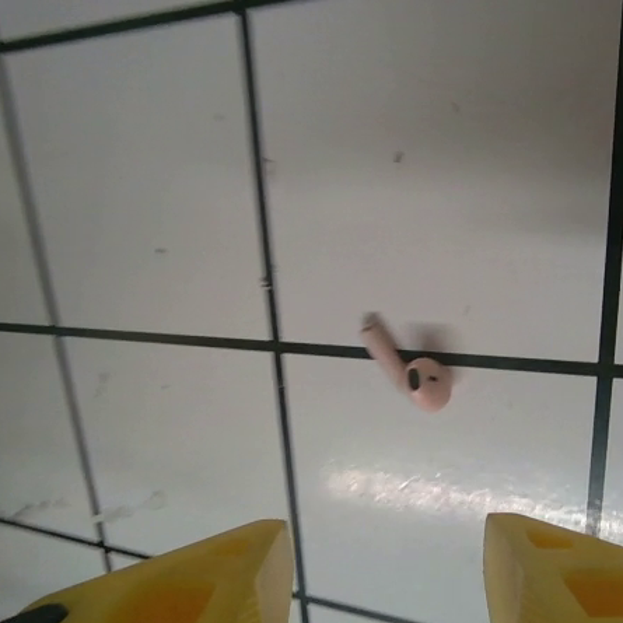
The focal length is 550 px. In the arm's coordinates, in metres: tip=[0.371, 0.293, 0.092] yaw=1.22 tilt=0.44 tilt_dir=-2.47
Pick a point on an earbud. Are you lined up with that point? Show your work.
Earbud: pixel (422, 378)
Where the gripper would land: (479, 400)
Offset right in the picture ≈ -0.013 m
Offset up in the picture ≈ 0.009 m
Picture right, in the arm's axes = (cos(yaw), sin(yaw)) = (cos(1.22), sin(1.22)) = (0.344, 0.939)
Picture up, in the arm's axes = (-sin(yaw), cos(yaw)) = (-0.939, 0.344)
Move = offset right · picture right + offset up · picture up = -0.013 · (0.344, 0.939) + 0.009 · (-0.939, 0.344) = (-0.013, -0.009) m
New position = tip + move = (0.371, 0.293) + (-0.013, -0.009) = (0.358, 0.284) m
Length of the move = √((-0.013)² + (-0.009)²) = 0.016 m
Lined up (within 0.02 m)? 0.016 < 0.02, so yes
